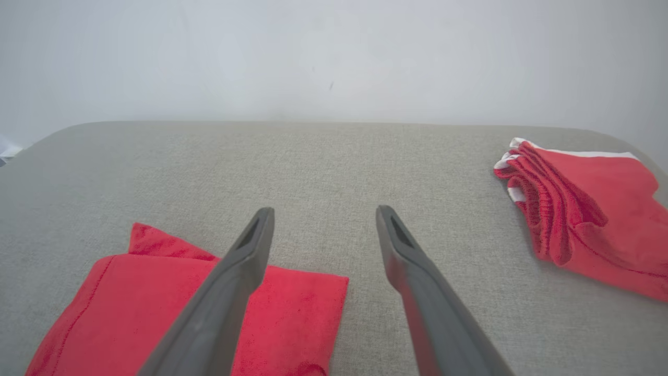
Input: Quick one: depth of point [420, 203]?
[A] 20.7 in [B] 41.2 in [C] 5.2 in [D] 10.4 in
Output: D
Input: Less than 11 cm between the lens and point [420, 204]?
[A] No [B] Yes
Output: A
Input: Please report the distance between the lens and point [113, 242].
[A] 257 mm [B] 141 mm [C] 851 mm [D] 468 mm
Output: A
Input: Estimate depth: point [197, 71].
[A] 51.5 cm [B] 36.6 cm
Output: A
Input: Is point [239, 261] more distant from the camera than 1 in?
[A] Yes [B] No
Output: A
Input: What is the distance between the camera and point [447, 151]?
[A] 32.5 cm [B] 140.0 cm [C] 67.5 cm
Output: A
